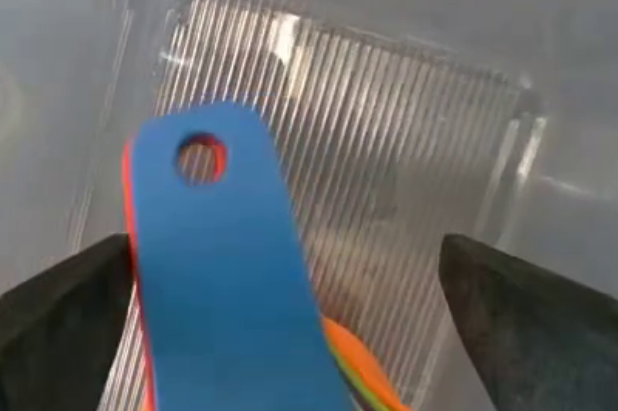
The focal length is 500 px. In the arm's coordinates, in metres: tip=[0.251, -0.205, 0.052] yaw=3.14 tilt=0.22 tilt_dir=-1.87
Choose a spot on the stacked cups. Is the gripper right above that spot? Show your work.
Stacked cups: at (226, 271)
Going straight down, the gripper lands at: (290, 255)
Gap right in the picture ≈ -0.014 m
Gap up in the picture ≈ 0.002 m
Picture right, in the arm's axes = (cos(yaw), sin(yaw)) = (cos(3.14), sin(3.14)) = (-1.000, 0.002)
Picture up, in the arm's axes = (-sin(yaw), cos(yaw)) = (-0.002, -1.000)
Move = gap right × picture right + gap up × picture up = -0.014 × (-1.000, 0.002) + 0.002 × (-0.002, -1.000) = (0.014, -0.002) m
New position = tip + move = (0.251, -0.205) + (0.014, -0.002) = (0.265, -0.207) m
Distance to move = √(0.014² + (-0.002)²) = 0.014 m
Lined up (within 0.02 m)? 0.014 < 0.02, so yes
